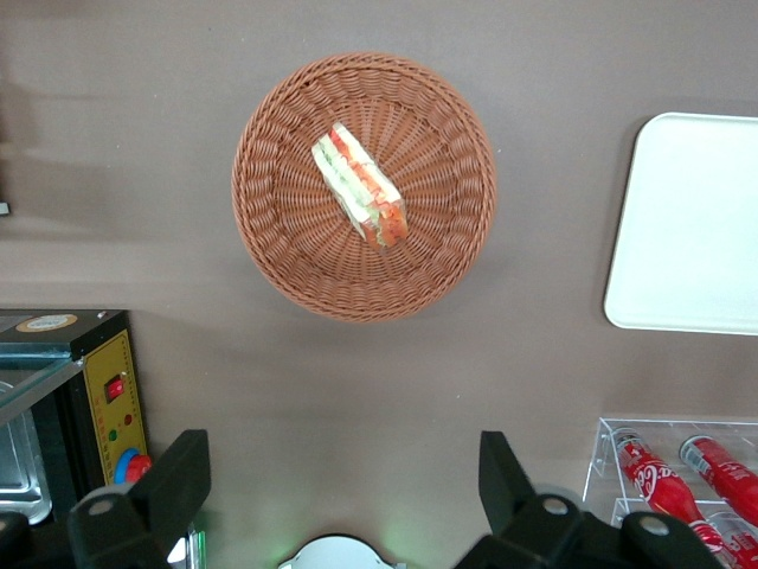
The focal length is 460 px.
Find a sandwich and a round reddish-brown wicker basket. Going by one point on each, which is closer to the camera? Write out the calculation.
Sandwich: pixel (360, 185), depth ≈ 45.9 cm
Round reddish-brown wicker basket: pixel (284, 262), depth ≈ 55.4 cm
Compare the depths: 45.9 < 55.4
Closer to the camera: sandwich
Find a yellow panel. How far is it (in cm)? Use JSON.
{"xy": [107, 392], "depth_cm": 55.4}
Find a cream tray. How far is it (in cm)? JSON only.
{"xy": [692, 225], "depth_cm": 56.9}
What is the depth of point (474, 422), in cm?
65.1
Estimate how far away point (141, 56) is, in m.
0.526
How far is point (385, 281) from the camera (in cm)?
57.9
